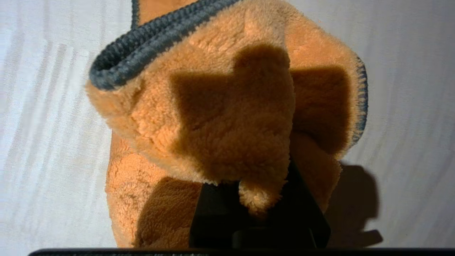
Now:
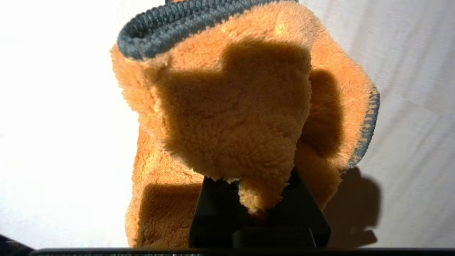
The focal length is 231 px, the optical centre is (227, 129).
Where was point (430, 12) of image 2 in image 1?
[356, 38]
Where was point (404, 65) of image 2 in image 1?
hidden
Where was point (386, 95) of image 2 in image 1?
hidden
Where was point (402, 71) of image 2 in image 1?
hidden
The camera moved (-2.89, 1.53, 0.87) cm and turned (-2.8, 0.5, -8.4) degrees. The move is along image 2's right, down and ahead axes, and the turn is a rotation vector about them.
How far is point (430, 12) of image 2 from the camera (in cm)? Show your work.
Match in image 1: (356, 38)
Lens distortion: small
Without the rotation = (356, 38) rotated by (2.8, -0.5, 8.4) degrees = (369, 45)
Shift in x = 369 − 430 = -61 px
Pixels from centre = 369 − 227 = 142 px
Depth = (focal length × move right − pixels from centre × move ahead) / shift = (231 × (-2.89) − 142 × 0.87) / (-61) = (-667.59 − 123.54) / (-61) = -791.13 / (-61) = 13.0 cm
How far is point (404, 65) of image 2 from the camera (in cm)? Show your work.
Match in image 1: hidden, so can't triangulate
Estimated depth ≈ 13.2 cm
